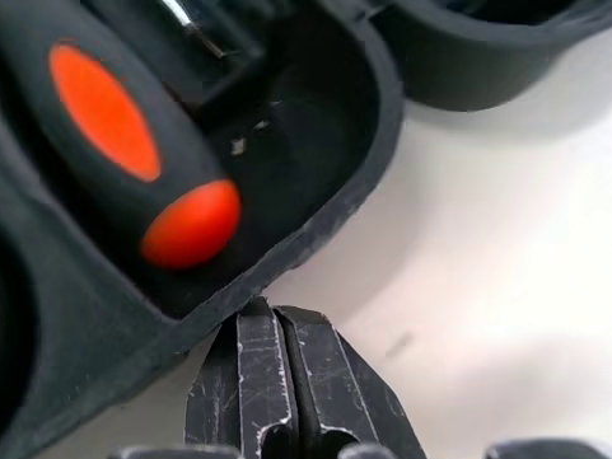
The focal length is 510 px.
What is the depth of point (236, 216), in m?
0.107
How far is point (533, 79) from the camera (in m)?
0.122
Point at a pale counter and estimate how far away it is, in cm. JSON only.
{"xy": [522, 253], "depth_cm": 11.3}
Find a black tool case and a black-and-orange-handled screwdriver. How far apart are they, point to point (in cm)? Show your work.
Black tool case: at (340, 216), depth ≈ 8.6 cm
Black-and-orange-handled screwdriver: at (116, 141), depth ≈ 9.9 cm
Gap in the image plane ≈ 4.5 cm
Depth gap = 9.9 − 8.6 = 1.3 cm
Straight-line distance = √(gap in the image plane² + depth gap²) = √(4.5² + 1.3²) = 4.7 cm
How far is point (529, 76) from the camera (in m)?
0.120
